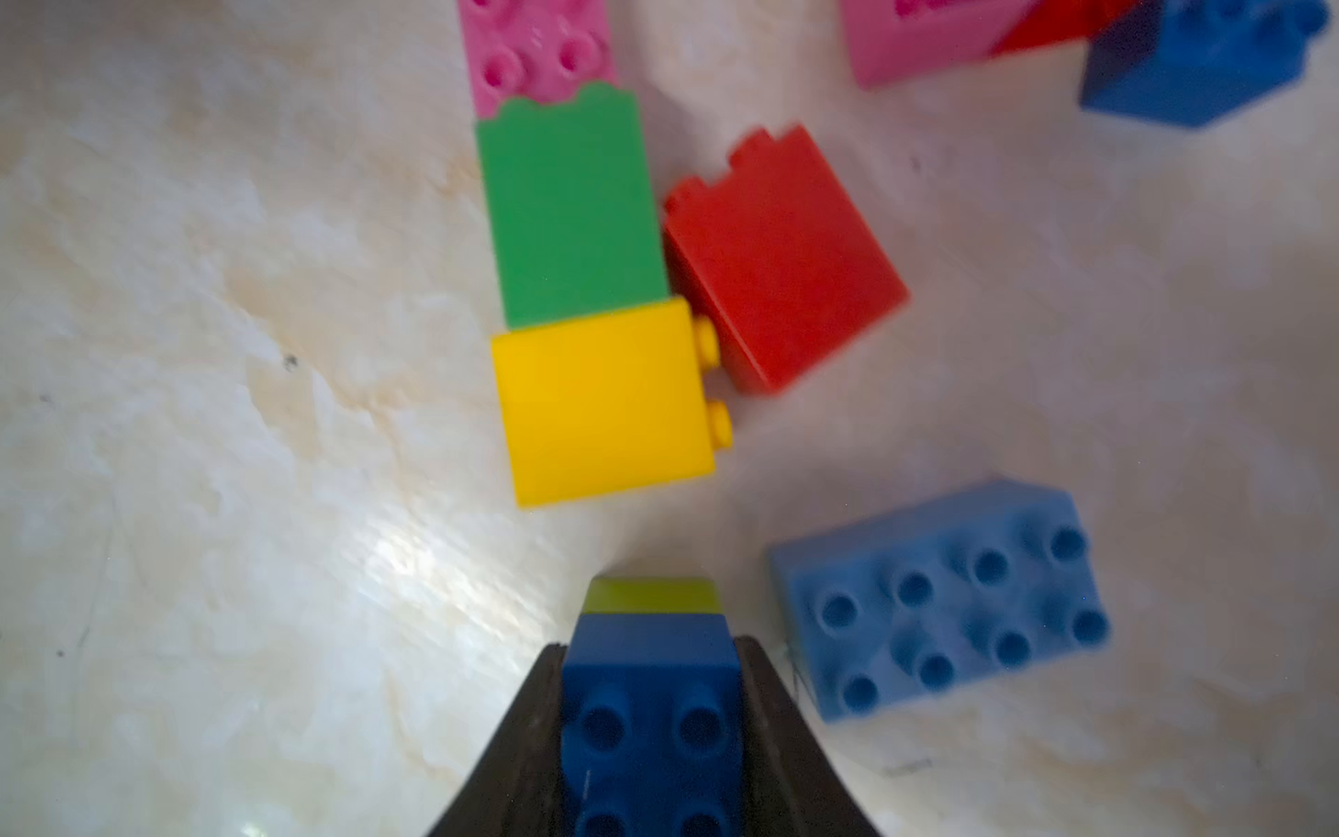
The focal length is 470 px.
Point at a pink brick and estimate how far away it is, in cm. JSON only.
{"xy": [537, 44], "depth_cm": 10.1}
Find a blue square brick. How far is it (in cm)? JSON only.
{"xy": [932, 597], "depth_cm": 9.7}
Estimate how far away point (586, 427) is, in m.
0.090
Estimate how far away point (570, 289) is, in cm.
9.0
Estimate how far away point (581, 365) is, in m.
0.090
